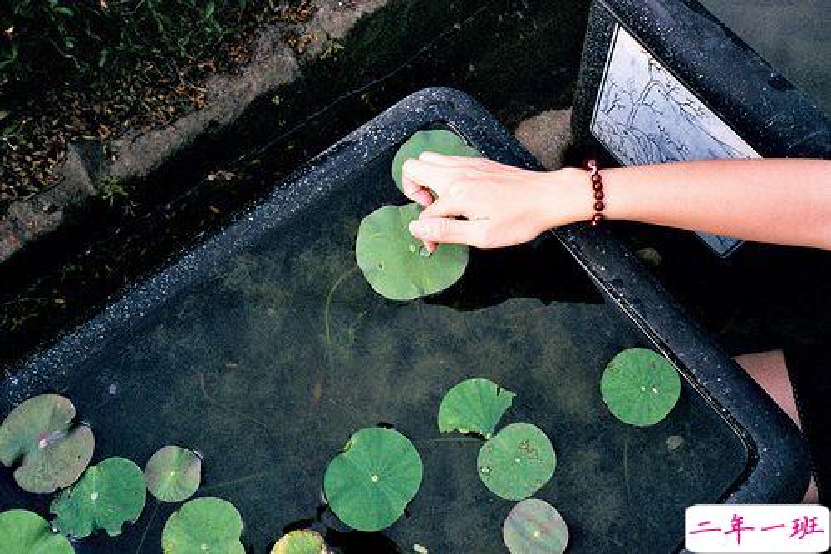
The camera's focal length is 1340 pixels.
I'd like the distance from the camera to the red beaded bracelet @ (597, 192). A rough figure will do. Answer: about 1.26 meters
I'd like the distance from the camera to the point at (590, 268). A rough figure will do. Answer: about 1.28 meters
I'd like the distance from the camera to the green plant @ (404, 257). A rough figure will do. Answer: about 1.29 meters
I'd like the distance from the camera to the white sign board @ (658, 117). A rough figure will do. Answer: about 1.35 meters
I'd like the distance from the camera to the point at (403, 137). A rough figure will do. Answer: about 1.32 meters
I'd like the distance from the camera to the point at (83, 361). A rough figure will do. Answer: about 1.27 meters
